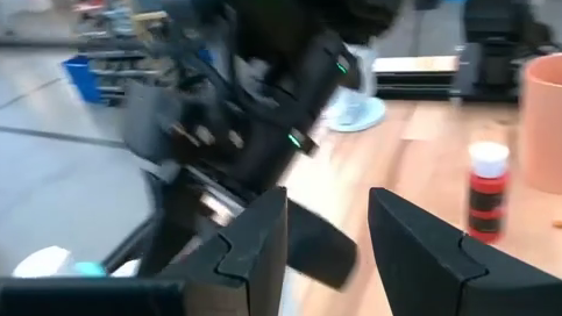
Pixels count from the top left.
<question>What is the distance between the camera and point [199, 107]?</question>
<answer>~0.186 m</answer>
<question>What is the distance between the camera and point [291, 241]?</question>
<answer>~0.172 m</answer>
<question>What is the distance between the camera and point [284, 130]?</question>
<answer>~0.202 m</answer>
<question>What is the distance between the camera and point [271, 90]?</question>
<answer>~0.204 m</answer>
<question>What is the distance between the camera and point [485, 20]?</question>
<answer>~0.487 m</answer>
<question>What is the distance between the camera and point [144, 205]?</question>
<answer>~2.056 m</answer>
